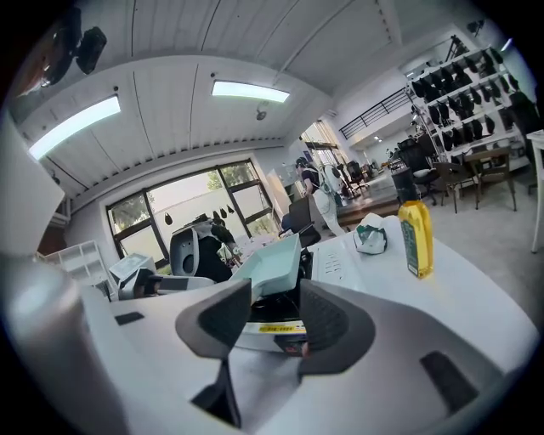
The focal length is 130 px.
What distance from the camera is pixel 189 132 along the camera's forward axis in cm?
178.2

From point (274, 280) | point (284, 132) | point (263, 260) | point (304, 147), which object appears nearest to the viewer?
point (274, 280)

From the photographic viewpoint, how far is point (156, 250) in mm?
1922

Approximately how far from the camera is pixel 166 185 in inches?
88.16

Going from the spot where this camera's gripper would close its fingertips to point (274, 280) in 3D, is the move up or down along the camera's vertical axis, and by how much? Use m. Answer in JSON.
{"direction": "down", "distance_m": 0.049}

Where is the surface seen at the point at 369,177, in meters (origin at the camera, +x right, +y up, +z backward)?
(3.917, 1.684, -4.518)

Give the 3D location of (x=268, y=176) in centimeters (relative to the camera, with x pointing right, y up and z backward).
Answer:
(-16.5, 100.2, -302.7)

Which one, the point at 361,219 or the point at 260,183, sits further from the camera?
the point at 260,183

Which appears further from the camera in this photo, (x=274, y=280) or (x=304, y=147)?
(x=304, y=147)

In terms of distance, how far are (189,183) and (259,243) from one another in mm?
2869

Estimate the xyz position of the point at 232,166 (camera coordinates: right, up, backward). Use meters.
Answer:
(-1.106, 1.320, -3.128)

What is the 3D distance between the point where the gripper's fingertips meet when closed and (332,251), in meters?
0.26

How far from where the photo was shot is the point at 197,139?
208.6 cm

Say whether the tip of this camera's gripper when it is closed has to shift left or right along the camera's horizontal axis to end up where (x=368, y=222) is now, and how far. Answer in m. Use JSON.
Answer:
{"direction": "right", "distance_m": 0.308}

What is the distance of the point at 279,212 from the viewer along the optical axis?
10.862 feet

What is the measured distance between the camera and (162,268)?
75.10 inches

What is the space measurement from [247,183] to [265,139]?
1406 mm

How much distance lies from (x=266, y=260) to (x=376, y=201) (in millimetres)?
3083

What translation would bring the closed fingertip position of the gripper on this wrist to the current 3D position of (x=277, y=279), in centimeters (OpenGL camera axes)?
(1.1, -4.7, -8.8)

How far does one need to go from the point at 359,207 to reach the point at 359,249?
9.508 ft

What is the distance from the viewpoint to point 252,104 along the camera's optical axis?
189.7 centimetres

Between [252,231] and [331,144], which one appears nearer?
[252,231]

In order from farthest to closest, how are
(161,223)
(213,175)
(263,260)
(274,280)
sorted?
(213,175)
(161,223)
(263,260)
(274,280)

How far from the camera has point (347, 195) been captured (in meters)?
4.12

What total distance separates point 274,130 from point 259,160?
921mm

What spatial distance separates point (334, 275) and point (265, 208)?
3.23 meters

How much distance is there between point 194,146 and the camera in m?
2.22
